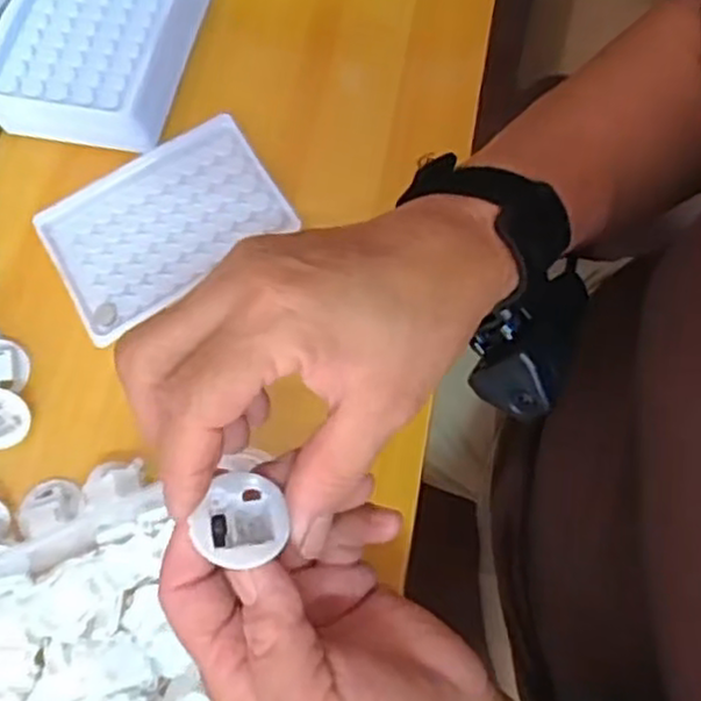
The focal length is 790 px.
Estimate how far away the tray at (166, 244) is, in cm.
45.7
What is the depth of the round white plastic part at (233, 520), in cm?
26.4
